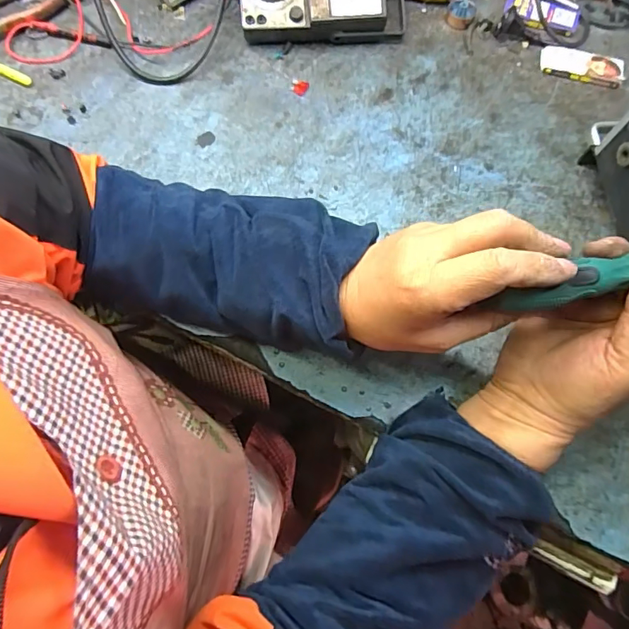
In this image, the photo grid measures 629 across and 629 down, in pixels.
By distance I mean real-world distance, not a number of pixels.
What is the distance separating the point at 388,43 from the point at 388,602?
578 millimetres

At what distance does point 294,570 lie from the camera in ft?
1.136

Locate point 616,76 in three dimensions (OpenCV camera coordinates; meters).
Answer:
(0.353, -0.279, 0.554)

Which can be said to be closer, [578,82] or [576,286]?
[576,286]

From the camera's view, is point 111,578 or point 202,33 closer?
point 111,578

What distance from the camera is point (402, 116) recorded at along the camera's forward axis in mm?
531

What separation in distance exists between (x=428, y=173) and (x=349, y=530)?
351 mm

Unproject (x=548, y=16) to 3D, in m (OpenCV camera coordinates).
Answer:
(0.293, -0.374, 0.590)

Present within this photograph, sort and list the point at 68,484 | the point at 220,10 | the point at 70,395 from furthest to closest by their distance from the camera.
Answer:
1. the point at 220,10
2. the point at 70,395
3. the point at 68,484

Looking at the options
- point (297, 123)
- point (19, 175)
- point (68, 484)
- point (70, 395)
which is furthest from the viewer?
point (297, 123)

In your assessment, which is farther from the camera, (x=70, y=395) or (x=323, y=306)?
(x=323, y=306)

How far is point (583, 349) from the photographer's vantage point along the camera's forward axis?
12.27 inches

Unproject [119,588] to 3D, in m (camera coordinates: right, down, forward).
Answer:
(-0.086, 0.120, 0.218)

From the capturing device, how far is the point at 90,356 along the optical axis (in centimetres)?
30.6

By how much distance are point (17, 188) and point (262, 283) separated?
16.8 cm

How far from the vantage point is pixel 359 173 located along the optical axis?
0.500 meters

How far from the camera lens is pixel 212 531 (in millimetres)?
409

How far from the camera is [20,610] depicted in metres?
0.198

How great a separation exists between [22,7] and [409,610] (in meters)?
0.751

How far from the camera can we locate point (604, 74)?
1.828 ft

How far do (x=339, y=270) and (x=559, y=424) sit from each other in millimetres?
178

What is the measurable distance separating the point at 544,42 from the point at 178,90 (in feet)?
1.460

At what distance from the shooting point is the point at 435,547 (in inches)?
12.55
